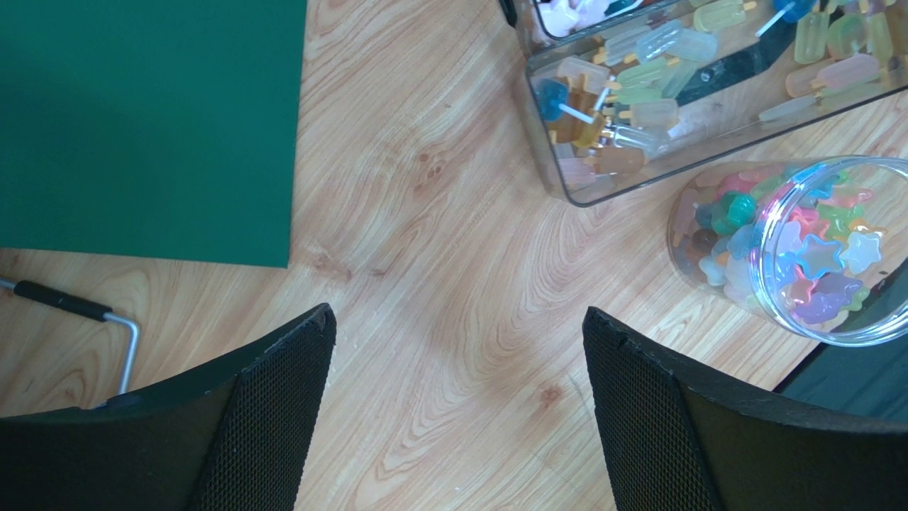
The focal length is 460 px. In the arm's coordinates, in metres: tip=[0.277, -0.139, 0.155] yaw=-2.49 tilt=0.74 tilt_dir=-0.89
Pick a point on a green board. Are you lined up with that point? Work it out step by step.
Green board: pixel (149, 128)
Where the gripper would land, going straight down: (465, 257)
Offset right in the picture ≈ -0.182 m
Offset up in the picture ≈ 0.076 m
Picture right, in the arm's axes = (cos(yaw), sin(yaw)) = (cos(-2.49), sin(-2.49)) = (-0.795, -0.606)
Picture up, in the arm's axes = (-sin(yaw), cos(yaw)) = (0.606, -0.795)
Move = offset right · picture right + offset up · picture up = -0.182 · (-0.795, -0.606) + 0.076 · (0.606, -0.795) = (0.191, 0.050) m
Goal = tip + move = (0.277, -0.139) + (0.191, 0.050) = (0.468, -0.089) m
Length of the move = √(0.191² + 0.050²) = 0.197 m
Lined up (within 0.02 m)? 0.197 ≥ 0.02, so no
